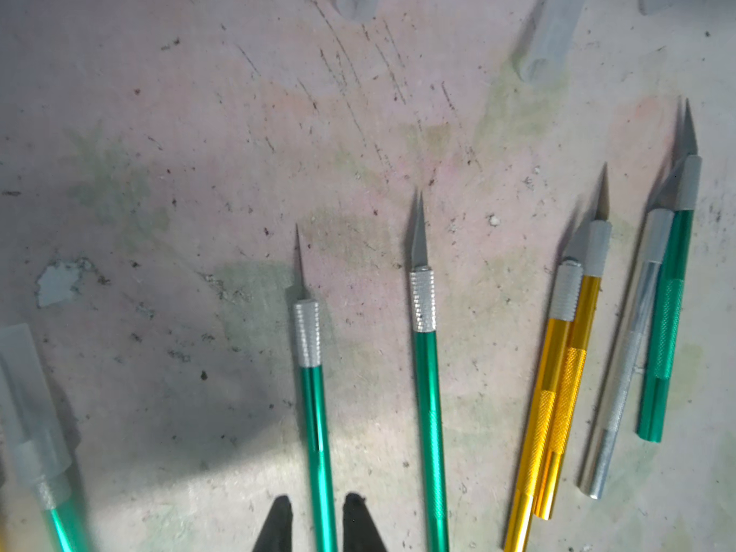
Operator: If the image is split into two equal columns numbered 0 and 1 from the right, which holds the translucent protective cap located at [12, 372], column 1 or column 0?
[A] column 0
[B] column 1
Robot: [B] column 1
Operator: Would a gripper nudging the translucent protective cap located at [12, 372] straight to the image's closest side edge push it left or right?
[A] right
[B] left
Robot: [B] left
